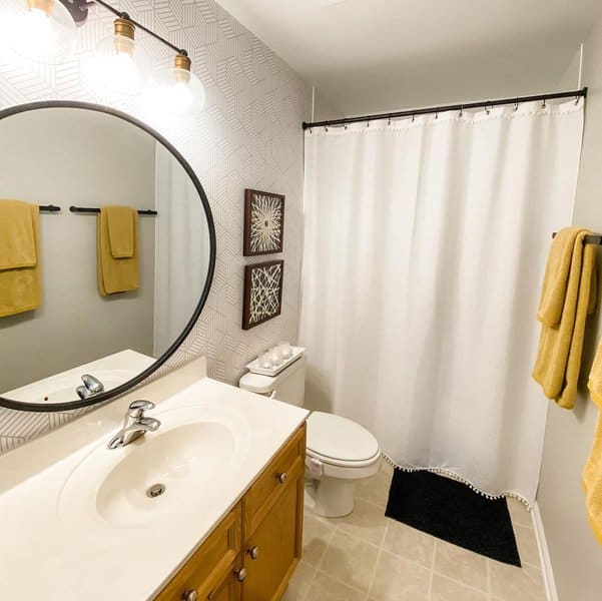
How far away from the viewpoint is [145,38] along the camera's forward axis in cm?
113

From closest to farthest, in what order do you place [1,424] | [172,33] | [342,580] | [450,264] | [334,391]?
[1,424] < [172,33] < [342,580] < [450,264] < [334,391]

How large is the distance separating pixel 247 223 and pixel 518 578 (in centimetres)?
197

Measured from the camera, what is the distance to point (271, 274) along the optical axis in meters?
1.91

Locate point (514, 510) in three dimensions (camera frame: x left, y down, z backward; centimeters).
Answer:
(-115, 113, -188)

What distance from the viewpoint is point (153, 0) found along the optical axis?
113cm

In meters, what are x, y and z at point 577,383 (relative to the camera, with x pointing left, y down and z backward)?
(-1.03, 0.31, -1.31)

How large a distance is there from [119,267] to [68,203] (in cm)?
24

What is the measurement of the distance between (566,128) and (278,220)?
1429 millimetres

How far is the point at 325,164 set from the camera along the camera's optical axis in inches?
84.2

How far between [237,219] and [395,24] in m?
1.07

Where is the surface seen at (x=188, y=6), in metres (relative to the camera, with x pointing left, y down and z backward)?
(0.40, -1.05, -1.25)

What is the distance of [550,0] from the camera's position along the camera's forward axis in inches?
51.3

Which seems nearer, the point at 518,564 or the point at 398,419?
the point at 518,564

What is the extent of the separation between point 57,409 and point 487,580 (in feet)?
5.97

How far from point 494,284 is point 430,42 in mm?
1204

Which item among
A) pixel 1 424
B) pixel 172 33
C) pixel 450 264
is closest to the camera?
pixel 1 424

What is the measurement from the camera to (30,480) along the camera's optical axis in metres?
0.93

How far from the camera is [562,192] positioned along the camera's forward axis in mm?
1661

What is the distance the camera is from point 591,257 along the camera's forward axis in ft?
3.91

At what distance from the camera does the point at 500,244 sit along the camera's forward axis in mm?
1795

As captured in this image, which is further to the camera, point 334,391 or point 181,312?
point 334,391

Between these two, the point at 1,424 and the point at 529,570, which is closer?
the point at 1,424
